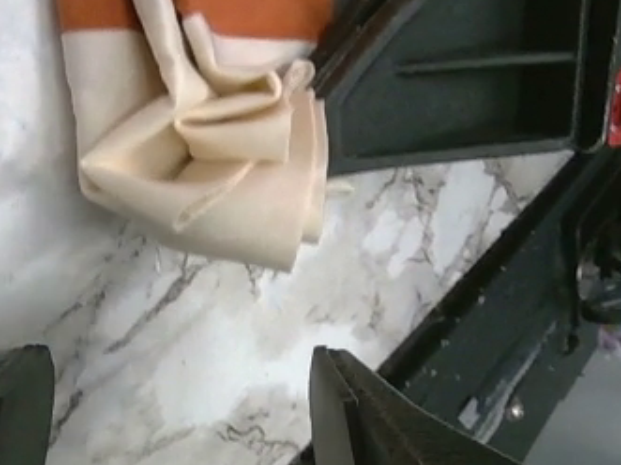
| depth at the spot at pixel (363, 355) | 0.260 meters |
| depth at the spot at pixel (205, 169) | 0.146 meters |
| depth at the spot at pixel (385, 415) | 0.104 meters |
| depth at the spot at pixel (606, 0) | 0.195 meters |
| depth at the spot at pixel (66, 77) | 0.146 meters |
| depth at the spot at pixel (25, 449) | 0.118 meters |
